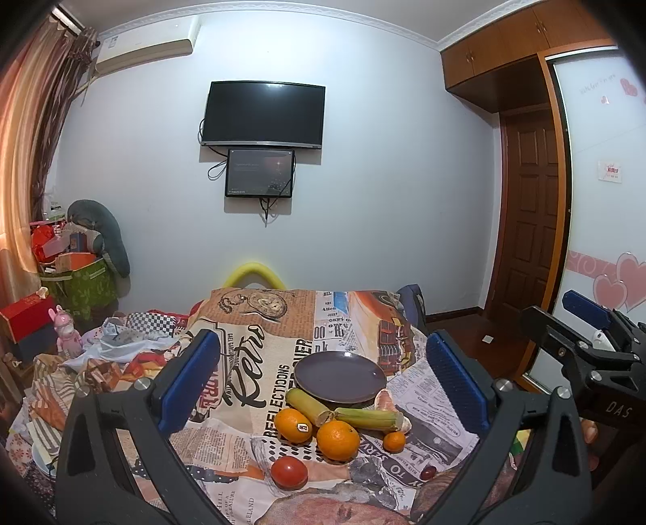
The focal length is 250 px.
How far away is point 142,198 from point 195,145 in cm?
47.0

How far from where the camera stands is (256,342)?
565 mm

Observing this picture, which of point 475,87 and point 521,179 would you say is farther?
point 521,179

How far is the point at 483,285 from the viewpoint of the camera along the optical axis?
206.1 cm

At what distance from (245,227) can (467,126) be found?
78.44 inches

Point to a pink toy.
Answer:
(67, 333)

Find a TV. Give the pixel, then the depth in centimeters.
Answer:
(265, 115), 125.2 centimeters

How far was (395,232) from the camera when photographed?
1.697m

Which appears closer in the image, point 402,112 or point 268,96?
point 268,96

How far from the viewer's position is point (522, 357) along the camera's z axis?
53.11 inches

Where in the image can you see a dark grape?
(428, 471)

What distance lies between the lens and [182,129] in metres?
1.199

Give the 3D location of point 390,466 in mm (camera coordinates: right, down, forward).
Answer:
(97, 300, 258)

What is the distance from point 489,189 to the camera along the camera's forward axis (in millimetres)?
1865

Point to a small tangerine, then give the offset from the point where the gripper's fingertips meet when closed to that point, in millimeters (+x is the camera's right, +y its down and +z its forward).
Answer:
(394, 441), offset (108, 242, 162)

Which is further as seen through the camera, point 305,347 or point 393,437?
point 305,347

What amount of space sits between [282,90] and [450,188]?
1436mm

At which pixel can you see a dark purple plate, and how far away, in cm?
(339, 376), 49.1 cm

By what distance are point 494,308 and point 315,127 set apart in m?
2.162

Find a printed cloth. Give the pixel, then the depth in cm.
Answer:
(263,355), 54.2 cm

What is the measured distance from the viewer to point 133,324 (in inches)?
29.63

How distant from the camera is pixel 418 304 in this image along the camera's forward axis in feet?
5.270

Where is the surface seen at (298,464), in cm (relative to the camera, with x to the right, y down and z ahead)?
(-3.1, 26.0, 23.5)
